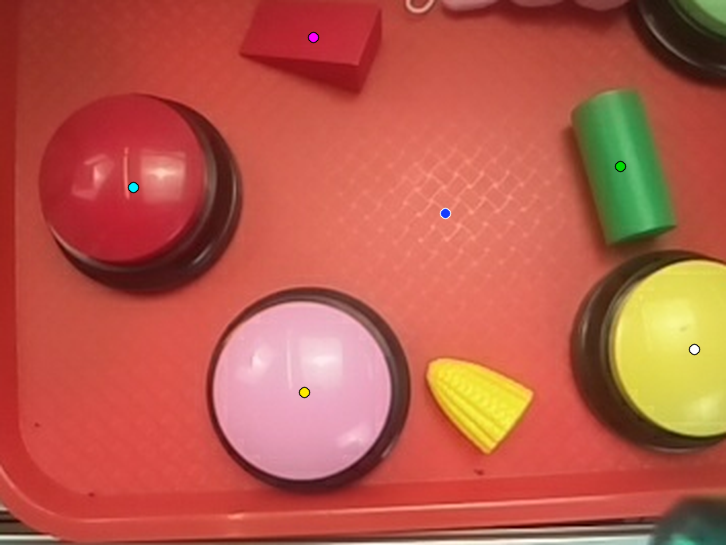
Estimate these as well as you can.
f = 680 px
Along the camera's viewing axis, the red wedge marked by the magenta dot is 0.295 m out.
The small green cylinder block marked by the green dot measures 0.030 m across.
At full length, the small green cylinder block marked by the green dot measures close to 0.062 m.
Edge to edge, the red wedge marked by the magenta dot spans 0.032 m.
